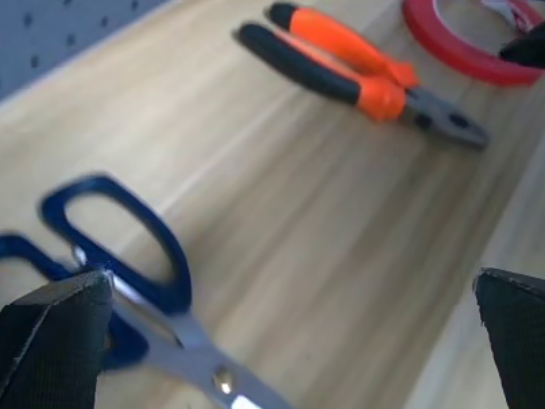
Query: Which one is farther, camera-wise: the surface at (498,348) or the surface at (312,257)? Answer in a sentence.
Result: I think the surface at (312,257).
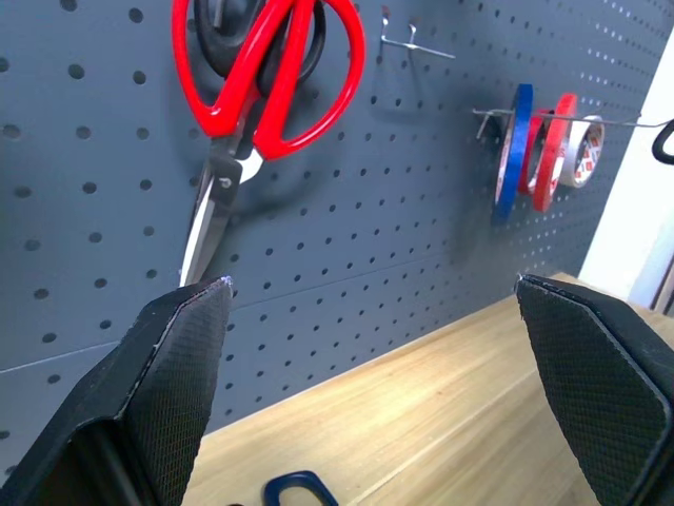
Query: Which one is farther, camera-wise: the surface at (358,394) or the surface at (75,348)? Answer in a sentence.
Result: I think the surface at (358,394).
